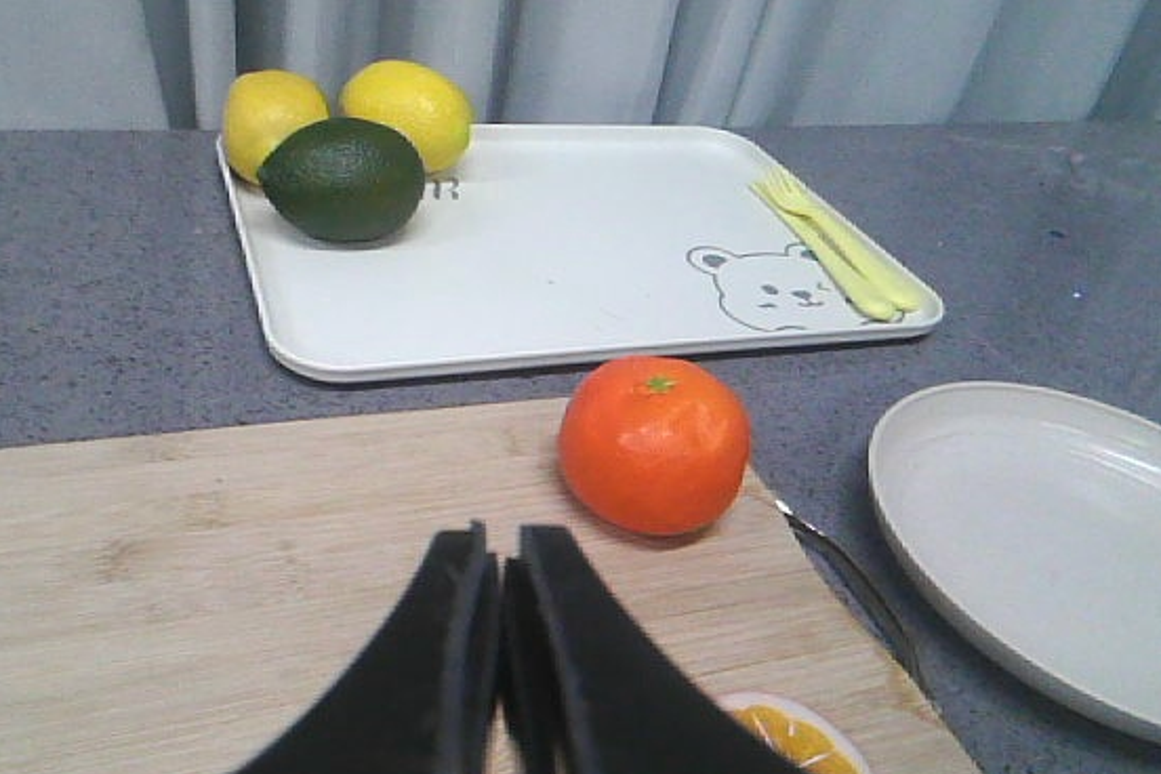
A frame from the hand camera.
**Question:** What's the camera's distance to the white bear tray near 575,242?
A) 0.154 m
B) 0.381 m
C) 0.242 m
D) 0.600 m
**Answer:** D

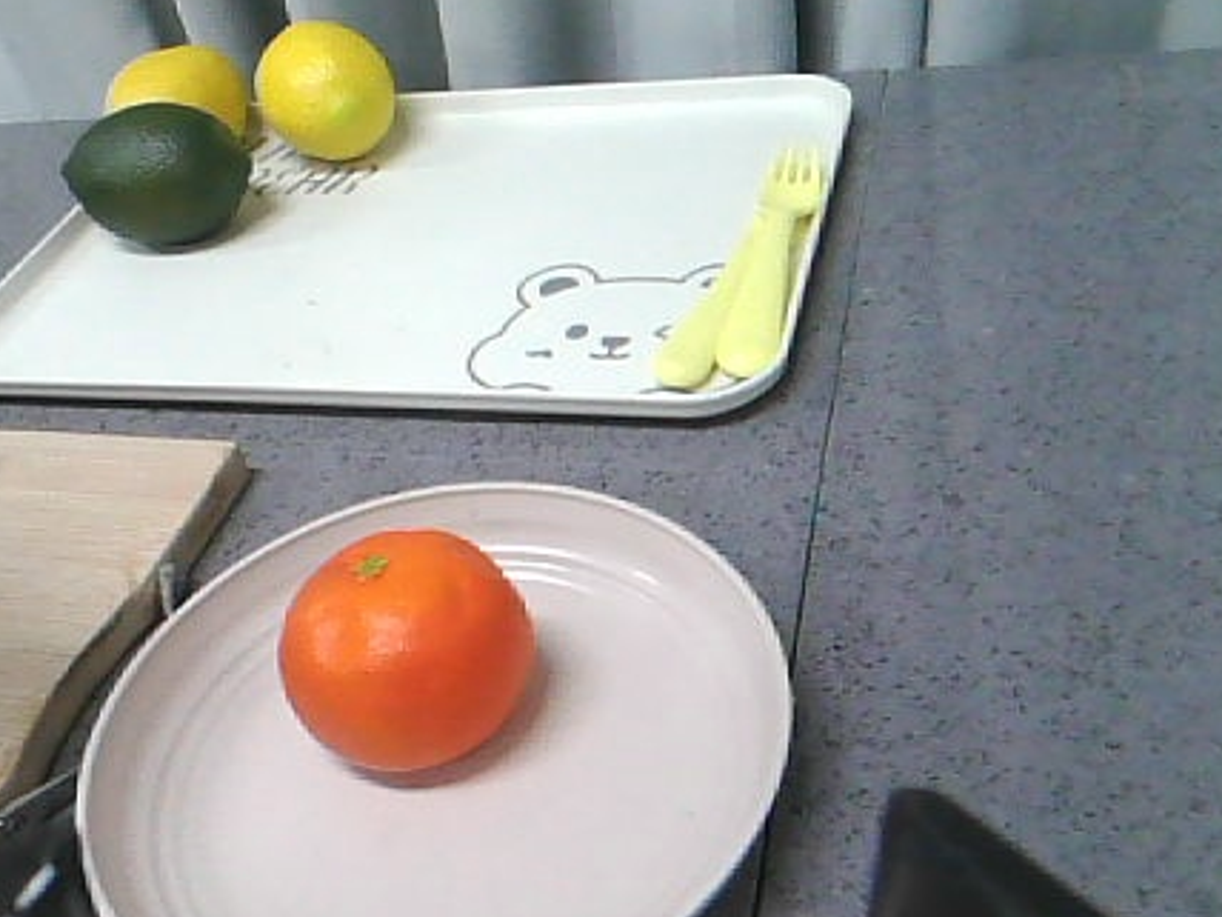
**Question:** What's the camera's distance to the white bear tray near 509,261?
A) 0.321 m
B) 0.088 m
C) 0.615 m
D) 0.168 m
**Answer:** C

